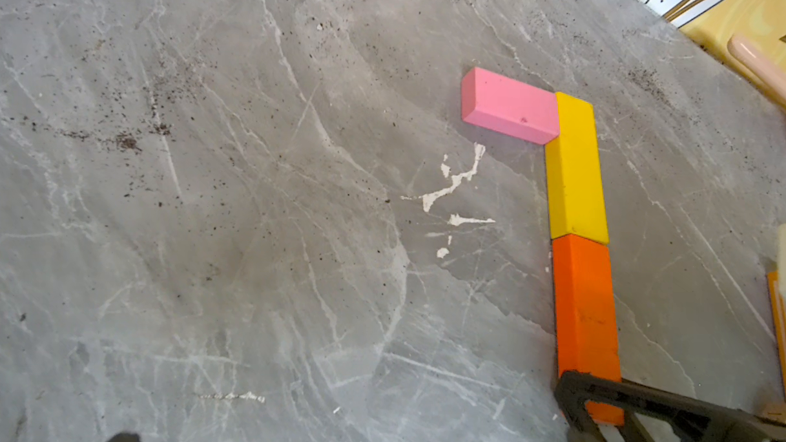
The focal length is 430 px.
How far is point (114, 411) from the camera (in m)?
0.160
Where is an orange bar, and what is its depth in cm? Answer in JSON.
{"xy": [585, 310], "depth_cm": 22.8}
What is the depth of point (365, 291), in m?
0.207
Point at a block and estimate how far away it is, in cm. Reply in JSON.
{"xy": [507, 105], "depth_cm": 25.7}
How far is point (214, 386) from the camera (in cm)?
17.3
